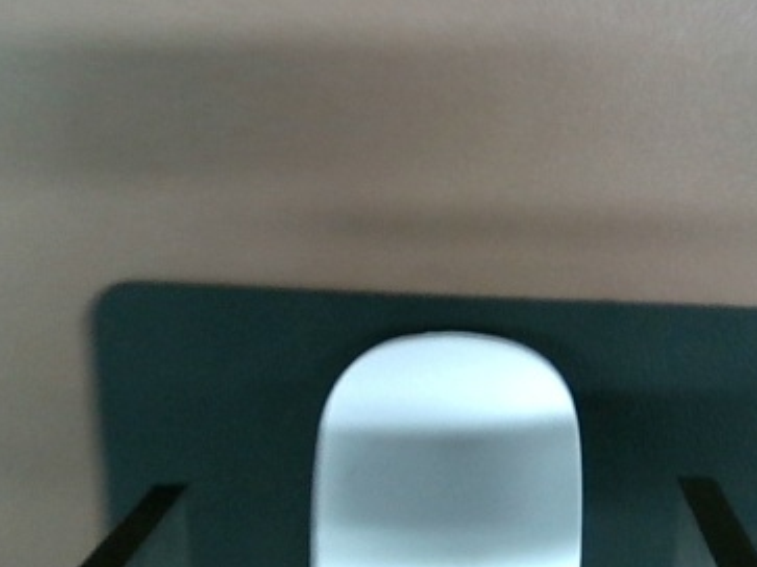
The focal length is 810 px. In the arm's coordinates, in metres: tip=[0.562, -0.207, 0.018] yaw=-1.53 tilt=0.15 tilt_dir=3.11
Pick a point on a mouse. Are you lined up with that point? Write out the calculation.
Mouse: at (443, 495)
Spot straight below the gripper: (443, 459)
Offset right in the picture: about 0.000 m
Offset up in the picture: about -0.008 m
Picture right, in the arm's axes = (cos(yaw), sin(yaw)) = (cos(-1.53), sin(-1.53)) = (0.041, -0.999)
Picture up, in the arm's axes = (-sin(yaw), cos(yaw)) = (0.999, 0.041)
Move = offset right * picture right + offset up * picture up = 0.000 * (0.041, -0.999) + (-0.008) * (0.999, 0.041) = (-0.008, 0.000) m
Target = tip + move = (0.562, -0.207) + (-0.008, 0.000) = (0.554, -0.207) m
Length of the move = sqrt((-0.008)^2 + 0.000^2) = 0.008 m
Lined up (within 0.02 m)? 0.008 < 0.02, so yes
